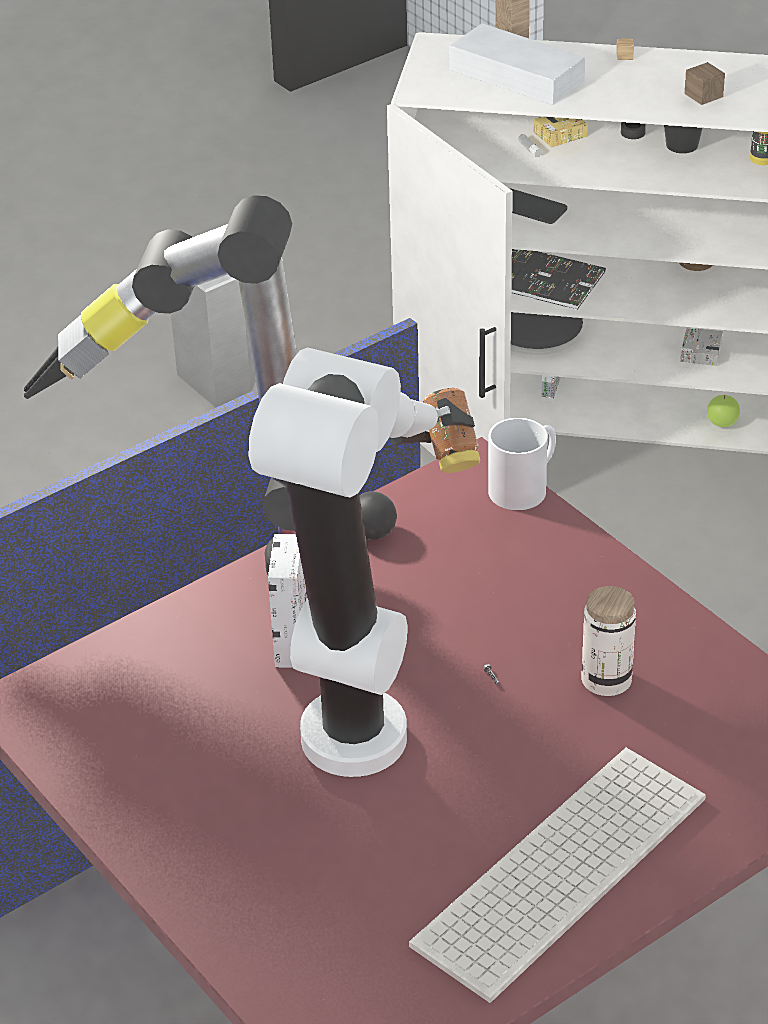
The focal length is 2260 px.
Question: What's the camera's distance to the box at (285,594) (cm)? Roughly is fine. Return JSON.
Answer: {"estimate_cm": 307}

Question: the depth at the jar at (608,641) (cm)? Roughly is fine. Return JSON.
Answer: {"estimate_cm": 302}

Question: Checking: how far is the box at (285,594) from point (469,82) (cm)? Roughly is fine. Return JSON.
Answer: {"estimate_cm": 153}

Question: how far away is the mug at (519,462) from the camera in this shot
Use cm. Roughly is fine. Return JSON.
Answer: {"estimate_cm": 334}

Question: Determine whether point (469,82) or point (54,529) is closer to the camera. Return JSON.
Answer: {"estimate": "point (54,529)"}

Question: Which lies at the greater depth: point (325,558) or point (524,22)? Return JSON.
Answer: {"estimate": "point (524,22)"}

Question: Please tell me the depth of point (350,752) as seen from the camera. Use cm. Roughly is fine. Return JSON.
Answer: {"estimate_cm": 298}

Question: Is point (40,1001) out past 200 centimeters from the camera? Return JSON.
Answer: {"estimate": true}

